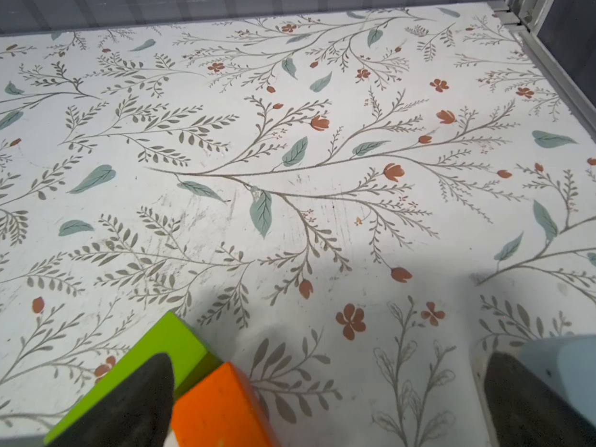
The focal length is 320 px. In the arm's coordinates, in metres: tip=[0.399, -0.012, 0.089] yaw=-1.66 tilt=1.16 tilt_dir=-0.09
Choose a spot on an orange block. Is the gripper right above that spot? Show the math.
Orange block: pixel (229, 443)
Where the gripper would land: (335, 414)
Error right in the picture ≈ -0.041 m
Error up in the picture ≈ -0.013 m
Picture right, in the arm's axes = (cos(yaw), sin(yaw)) = (cos(-1.66), sin(-1.66)) = (-0.089, -0.996)
Picture up, in the arm's axes = (-sin(yaw), cos(yaw)) = (0.996, -0.089)
Move = error right · picture right + error up · picture up = -0.041 · (-0.089, -0.996) + (-0.013) · (0.996, -0.089) = (-0.009, 0.042) m
Target = tip + move = (0.399, -0.012) + (-0.009, 0.042) = (0.390, 0.030) m
Distance to move = √((-0.009)² + 0.042²) = 0.043 m
Lined up (within 0.02 m)? 0.043 ≥ 0.02, so no
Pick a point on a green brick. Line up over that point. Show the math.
Green brick: pixel (171, 340)
Where the gripper would land: (335, 414)
Error right in the picture ≈ -0.074 m
Error up in the picture ≈ 0.022 m
Picture right, in the arm's axes = (cos(yaw), sin(yaw)) = (cos(-1.66), sin(-1.66)) = (-0.089, -0.996)
Picture up, in the arm's axes = (-sin(yaw), cos(yaw)) = (0.996, -0.089)
Move = error right · picture right + error up · picture up = -0.074 · (-0.089, -0.996) + 0.022 · (0.996, -0.089) = (0.028, 0.072) m
Target = tip + move = (0.399, -0.012) + (0.028, 0.072) = (0.427, 0.060) m
Distance to move = √(0.028² + 0.072²) = 0.077 m
Lined up already (within 0.02 m)? 0.077 ≥ 0.02, so no
